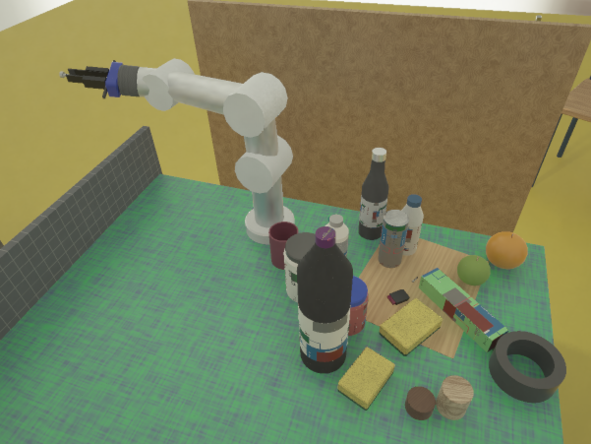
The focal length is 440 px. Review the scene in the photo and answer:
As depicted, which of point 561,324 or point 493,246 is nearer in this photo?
point 493,246

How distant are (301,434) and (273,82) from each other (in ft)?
2.131

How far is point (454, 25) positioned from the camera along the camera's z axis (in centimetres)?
112.5

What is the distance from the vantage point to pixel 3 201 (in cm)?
241.5

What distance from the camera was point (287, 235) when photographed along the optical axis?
1.025 m

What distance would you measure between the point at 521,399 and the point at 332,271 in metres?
0.419

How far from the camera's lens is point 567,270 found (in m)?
1.923

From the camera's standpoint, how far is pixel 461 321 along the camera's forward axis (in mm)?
866

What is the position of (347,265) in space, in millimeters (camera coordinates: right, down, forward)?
(79, 66, 675)

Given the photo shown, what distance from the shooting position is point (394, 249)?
3.142ft

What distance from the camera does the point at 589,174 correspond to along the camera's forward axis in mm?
2429

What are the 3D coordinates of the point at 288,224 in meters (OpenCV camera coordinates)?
(-0.016, 0.007, 1.001)

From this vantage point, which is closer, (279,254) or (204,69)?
(279,254)

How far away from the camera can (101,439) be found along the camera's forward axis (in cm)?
73.5

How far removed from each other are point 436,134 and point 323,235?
835 millimetres

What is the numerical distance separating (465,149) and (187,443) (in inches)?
42.49

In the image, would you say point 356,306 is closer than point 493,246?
Yes

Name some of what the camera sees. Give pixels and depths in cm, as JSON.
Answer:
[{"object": "cylinder", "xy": [420, 403], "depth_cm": 73.7}, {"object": "sponge", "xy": [366, 378], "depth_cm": 77.3}, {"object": "bottle", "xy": [324, 303], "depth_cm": 67.8}, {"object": "can", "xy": [392, 238], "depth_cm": 93.8}]
